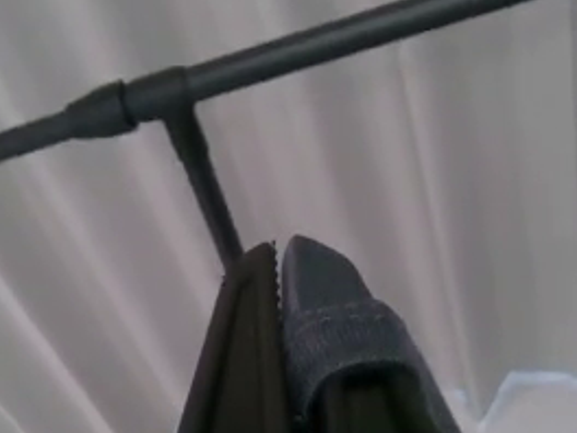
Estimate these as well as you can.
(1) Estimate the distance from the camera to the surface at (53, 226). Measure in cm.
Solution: Roughly 125 cm.
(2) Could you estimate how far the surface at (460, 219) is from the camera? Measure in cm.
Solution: Its depth is about 129 cm.
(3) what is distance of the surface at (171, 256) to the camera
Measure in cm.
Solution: I'd say 131 cm.
